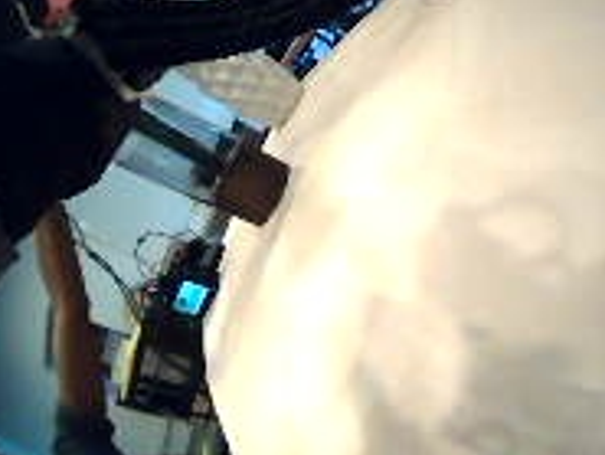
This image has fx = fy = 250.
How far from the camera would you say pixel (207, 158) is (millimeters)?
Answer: Maybe 215mm.
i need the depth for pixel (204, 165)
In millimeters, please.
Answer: It's about 215mm away.
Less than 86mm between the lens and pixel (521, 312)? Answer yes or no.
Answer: yes
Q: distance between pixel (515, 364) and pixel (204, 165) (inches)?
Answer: Straight line: 9.3in.
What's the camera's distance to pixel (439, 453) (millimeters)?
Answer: It's about 38mm away.
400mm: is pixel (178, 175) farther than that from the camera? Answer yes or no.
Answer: no
